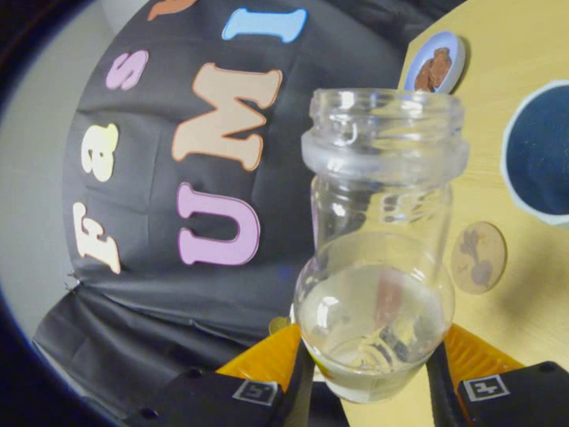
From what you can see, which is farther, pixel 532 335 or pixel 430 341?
pixel 532 335

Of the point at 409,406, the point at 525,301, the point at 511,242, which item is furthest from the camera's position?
the point at 409,406

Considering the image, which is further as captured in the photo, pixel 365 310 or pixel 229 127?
pixel 229 127

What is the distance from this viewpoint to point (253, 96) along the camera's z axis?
72.0cm

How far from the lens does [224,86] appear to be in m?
0.72

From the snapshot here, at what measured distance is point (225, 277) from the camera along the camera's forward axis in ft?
2.91

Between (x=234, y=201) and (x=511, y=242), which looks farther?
(x=234, y=201)

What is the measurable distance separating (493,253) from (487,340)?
108 mm

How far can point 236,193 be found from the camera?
805 mm

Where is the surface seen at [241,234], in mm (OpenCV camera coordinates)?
(-142, 77, 839)

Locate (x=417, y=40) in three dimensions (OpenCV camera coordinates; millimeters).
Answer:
(328, -605, 530)

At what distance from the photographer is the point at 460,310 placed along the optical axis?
23.0 centimetres

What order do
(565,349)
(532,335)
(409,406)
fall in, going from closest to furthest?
(565,349) < (532,335) < (409,406)

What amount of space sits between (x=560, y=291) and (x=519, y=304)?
0.05 meters

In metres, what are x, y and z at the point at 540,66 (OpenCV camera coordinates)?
(0.246, -0.194, 0.127)

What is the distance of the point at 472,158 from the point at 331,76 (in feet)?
1.88

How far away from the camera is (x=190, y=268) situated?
0.90 meters

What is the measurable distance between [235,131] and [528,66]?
29.12 inches

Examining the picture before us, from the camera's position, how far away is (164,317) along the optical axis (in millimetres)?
942

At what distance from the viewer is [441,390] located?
0.06m

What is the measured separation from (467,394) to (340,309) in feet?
0.18

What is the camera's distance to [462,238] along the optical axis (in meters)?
0.26

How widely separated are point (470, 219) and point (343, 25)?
0.79 meters
